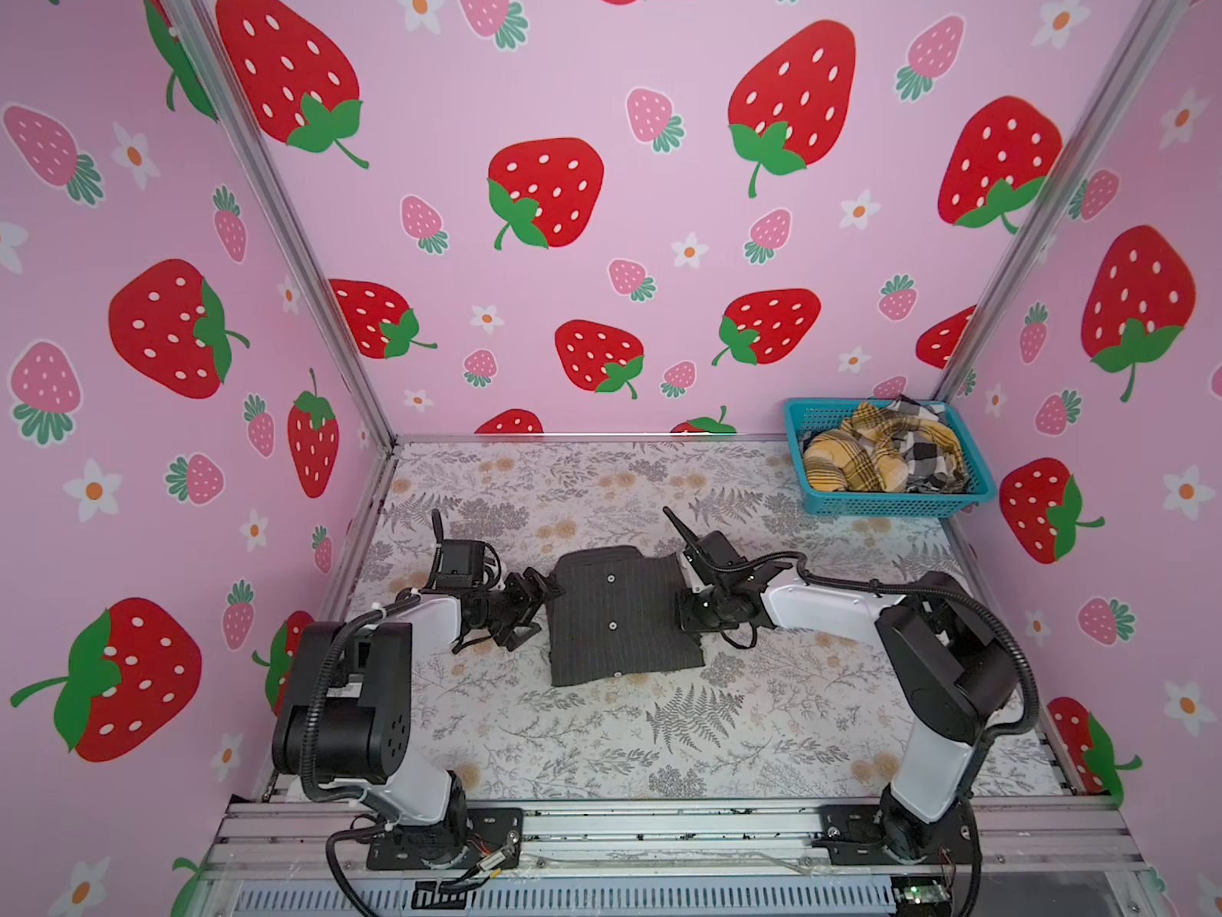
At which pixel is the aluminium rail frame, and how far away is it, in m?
(263, 839), 0.766 m
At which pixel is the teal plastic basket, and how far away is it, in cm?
(805, 417), 117.9 cm
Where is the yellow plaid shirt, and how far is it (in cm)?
(868, 450), 108.1 cm
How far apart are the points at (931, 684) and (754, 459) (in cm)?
75.2
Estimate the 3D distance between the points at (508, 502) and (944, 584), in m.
0.805
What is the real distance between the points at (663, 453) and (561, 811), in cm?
70.2
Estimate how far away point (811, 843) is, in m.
0.749
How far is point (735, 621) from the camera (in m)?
0.727
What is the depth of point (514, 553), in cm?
104.6
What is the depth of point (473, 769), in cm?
81.5
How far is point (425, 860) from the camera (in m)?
0.724
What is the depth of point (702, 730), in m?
0.848
